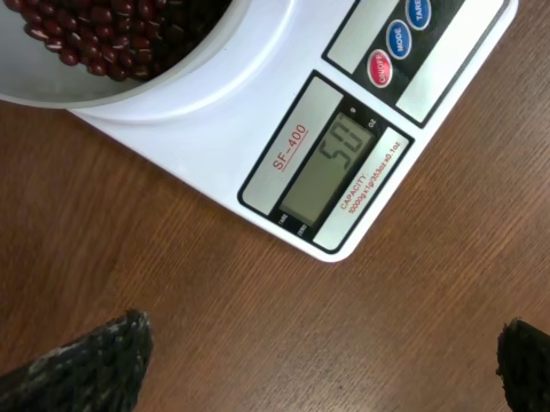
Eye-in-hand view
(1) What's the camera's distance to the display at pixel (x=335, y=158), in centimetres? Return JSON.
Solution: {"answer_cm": 17.1}
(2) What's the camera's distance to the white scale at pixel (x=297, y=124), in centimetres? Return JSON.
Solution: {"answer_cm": 16.5}
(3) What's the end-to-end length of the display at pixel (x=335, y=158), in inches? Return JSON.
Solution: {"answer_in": 2.0}
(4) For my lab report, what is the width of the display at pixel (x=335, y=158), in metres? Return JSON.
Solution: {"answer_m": 0.019}
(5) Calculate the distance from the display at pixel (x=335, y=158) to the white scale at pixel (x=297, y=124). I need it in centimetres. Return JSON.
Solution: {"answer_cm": 2.3}
